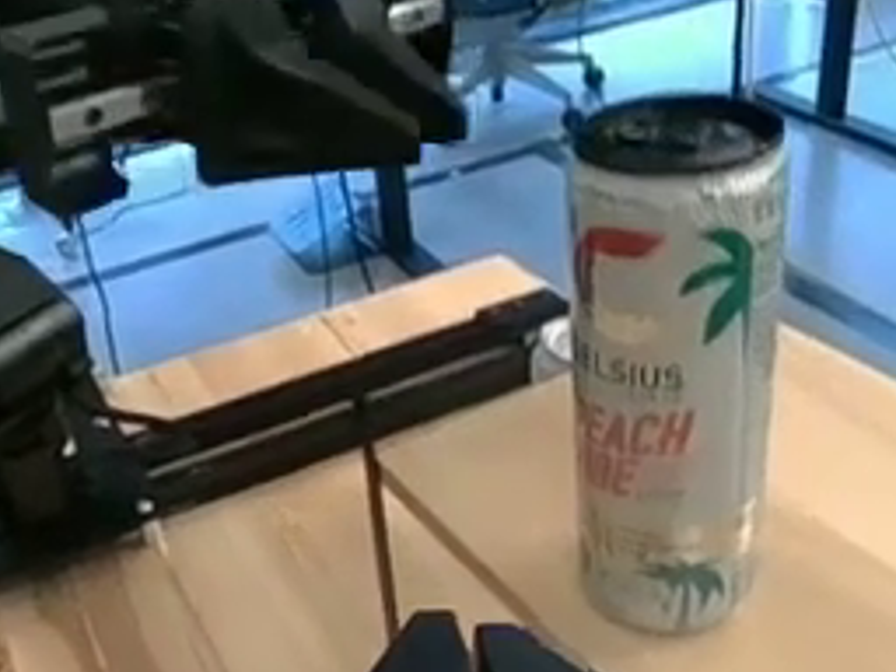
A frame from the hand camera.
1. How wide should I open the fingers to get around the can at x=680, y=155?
Looks like 5.2 centimetres.
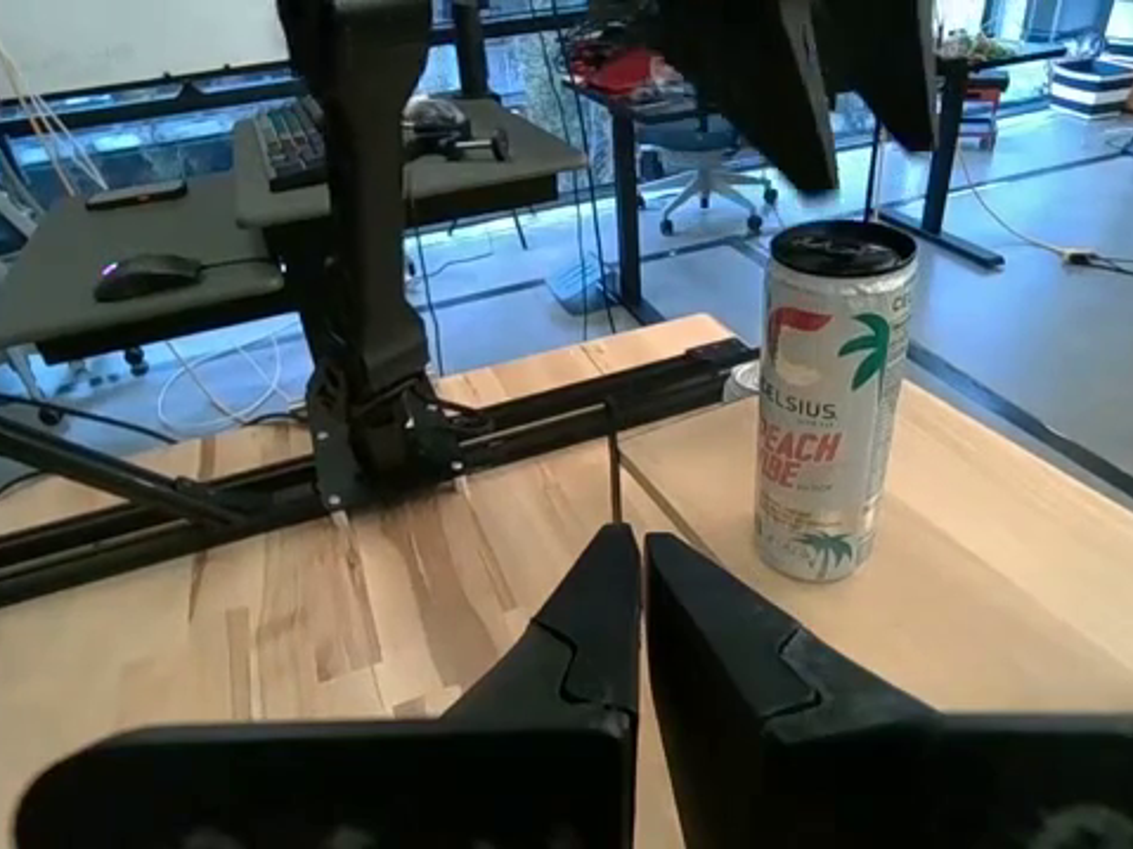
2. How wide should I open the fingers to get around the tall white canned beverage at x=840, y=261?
Looks like 5.2 centimetres.
